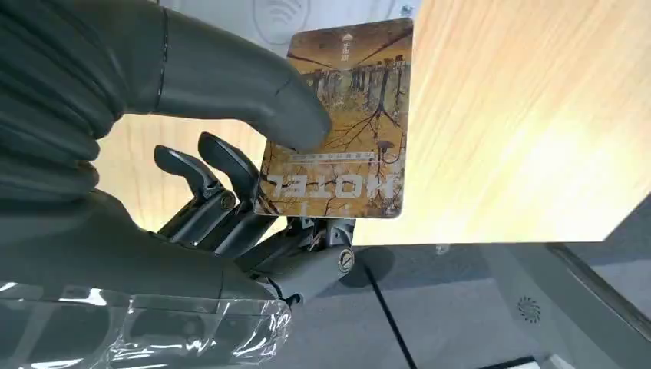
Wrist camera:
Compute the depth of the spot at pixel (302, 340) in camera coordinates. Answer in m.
1.937 m

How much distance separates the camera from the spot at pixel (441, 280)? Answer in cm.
194.8 cm

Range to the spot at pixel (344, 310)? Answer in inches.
73.5 in

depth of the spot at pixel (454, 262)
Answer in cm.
186.4 cm

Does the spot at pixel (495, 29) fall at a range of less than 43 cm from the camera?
Yep

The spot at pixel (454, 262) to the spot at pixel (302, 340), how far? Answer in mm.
980 mm

